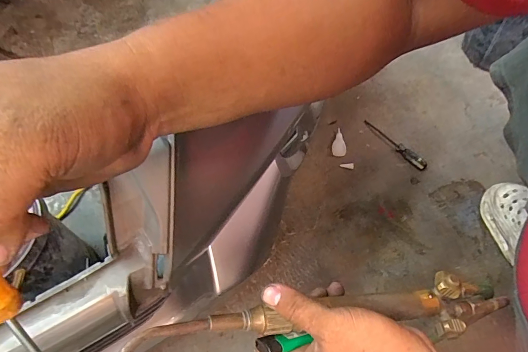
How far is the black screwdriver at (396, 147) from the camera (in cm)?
90.0
